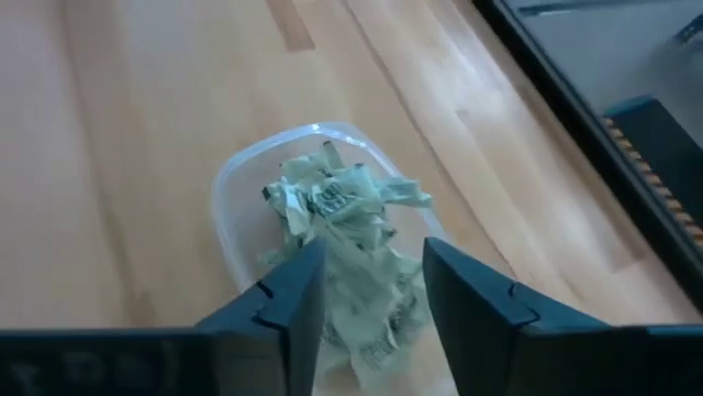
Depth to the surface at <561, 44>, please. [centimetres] 185.3 cm
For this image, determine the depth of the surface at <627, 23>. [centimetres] 209.4 cm
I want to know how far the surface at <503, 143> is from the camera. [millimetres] 287 mm
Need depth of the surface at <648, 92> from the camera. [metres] 1.838 m
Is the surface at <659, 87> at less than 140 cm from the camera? no
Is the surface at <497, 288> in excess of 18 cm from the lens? no
